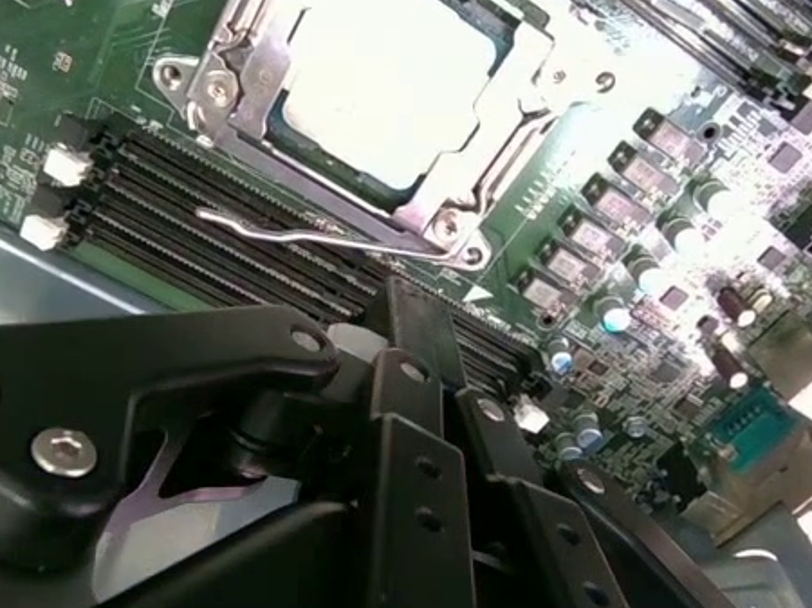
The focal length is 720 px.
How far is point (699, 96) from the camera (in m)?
0.181
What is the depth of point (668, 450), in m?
0.244
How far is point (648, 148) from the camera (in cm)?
18.8
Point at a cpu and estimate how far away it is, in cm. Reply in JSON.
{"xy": [383, 87], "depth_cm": 17.5}
